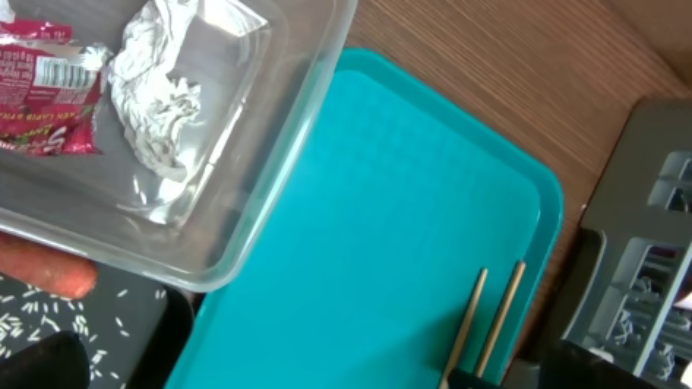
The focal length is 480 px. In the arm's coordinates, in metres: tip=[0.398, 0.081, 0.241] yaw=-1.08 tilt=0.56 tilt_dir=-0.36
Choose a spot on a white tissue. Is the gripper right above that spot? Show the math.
White tissue: pixel (155, 100)
Going straight down, the gripper lands at: (154, 206)
Error right in the image ~ -0.001 m
Error up in the image ~ 0.068 m
Image right, in the arm's axes = (cos(yaw), sin(yaw)) = (cos(-1.08), sin(-1.08)) = (0.471, -0.882)
Image up, in the arm's axes = (-sin(yaw), cos(yaw)) = (0.882, 0.471)
Move = error right * image right + error up * image up = -0.001 * (0.471, -0.882) + 0.068 * (0.882, 0.471) = (0.060, 0.033) m
Goal = tip + move = (0.398, 0.081) + (0.060, 0.033) = (0.458, 0.114) m
Distance to move = sqrt(0.060**2 + 0.033**2) = 0.068 m
Lined up (within 0.02 m)? 0.068 >= 0.02, so no
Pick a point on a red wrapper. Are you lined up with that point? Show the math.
Red wrapper: pixel (6, 85)
Going straight down, the gripper lands at: (154, 206)
Error right in the image ~ -0.079 m
Error up in the image ~ 0.071 m
Image right, in the arm's axes = (cos(yaw), sin(yaw)) = (cos(-1.08), sin(-1.08)) = (0.471, -0.882)
Image up, in the arm's axes = (-sin(yaw), cos(yaw)) = (0.882, 0.471)
Move = error right * image right + error up * image up = -0.079 * (0.471, -0.882) + 0.071 * (0.882, 0.471) = (0.025, 0.103) m
Goal = tip + move = (0.398, 0.081) + (0.025, 0.103) = (0.423, 0.184) m
Distance to move = sqrt(0.025**2 + 0.103**2) = 0.106 m
Lined up (within 0.02 m)? 0.106 >= 0.02, so no
